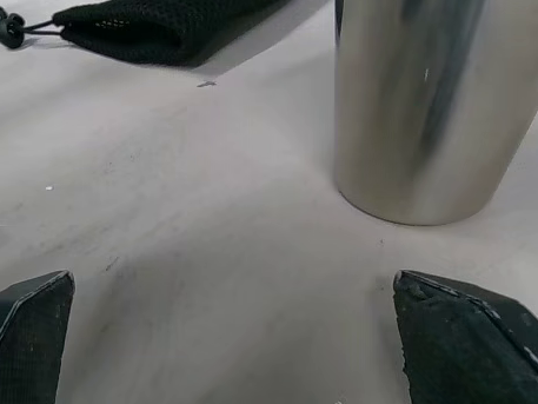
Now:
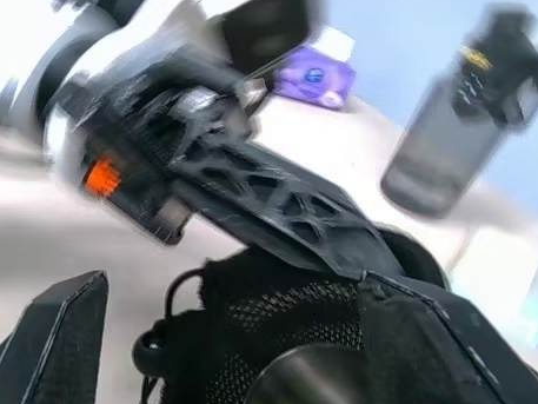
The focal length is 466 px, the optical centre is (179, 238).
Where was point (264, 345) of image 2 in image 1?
out of view
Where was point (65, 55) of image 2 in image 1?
out of view
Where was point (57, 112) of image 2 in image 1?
out of view
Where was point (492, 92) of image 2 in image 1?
out of view
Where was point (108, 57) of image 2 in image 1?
out of view
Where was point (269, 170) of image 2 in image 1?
moved
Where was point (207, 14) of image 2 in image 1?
out of view
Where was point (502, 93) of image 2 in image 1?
out of view
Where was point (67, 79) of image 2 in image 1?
out of view
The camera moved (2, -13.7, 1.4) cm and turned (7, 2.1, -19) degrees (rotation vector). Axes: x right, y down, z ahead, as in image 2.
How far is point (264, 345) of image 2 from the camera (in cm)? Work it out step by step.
Match in image 1: out of view, so can't triangulate
Depth by eye ~ 13.4 cm
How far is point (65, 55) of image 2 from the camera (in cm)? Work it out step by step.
Match in image 1: out of view, so can't triangulate
Depth by eye ~ 17.4 cm
